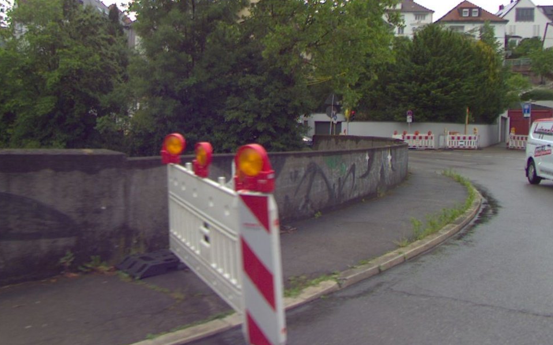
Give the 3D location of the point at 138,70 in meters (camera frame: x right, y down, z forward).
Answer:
(-7.39, -5.27, 29.95)

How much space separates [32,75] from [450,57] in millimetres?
30726

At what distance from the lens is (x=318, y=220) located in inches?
357

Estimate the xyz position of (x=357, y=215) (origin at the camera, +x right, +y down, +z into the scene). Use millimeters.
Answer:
(1257, 652, 9796)

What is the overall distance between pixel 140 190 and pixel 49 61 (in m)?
35.0

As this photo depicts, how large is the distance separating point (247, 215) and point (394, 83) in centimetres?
4142

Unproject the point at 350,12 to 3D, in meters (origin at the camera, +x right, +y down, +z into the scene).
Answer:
(3.18, -6.75, 25.85)

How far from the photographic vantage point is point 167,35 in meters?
28.6

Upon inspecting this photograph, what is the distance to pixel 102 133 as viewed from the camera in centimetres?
3798

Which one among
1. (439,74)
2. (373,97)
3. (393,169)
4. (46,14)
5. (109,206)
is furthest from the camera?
(373,97)

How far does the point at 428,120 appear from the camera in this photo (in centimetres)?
4747

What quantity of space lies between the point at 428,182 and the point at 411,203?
5156 mm

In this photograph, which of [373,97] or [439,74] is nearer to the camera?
[439,74]

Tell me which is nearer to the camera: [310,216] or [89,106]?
[310,216]

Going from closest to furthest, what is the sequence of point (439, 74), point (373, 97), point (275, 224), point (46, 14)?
point (275, 224), point (46, 14), point (439, 74), point (373, 97)

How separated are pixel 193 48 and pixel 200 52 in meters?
0.86

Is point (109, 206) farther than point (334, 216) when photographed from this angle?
No

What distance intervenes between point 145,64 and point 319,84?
81.7ft

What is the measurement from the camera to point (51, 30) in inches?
1341

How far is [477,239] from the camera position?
889 cm

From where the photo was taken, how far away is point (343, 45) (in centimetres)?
3109

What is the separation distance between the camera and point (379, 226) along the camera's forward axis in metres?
8.90

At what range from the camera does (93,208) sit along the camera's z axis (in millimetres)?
5456
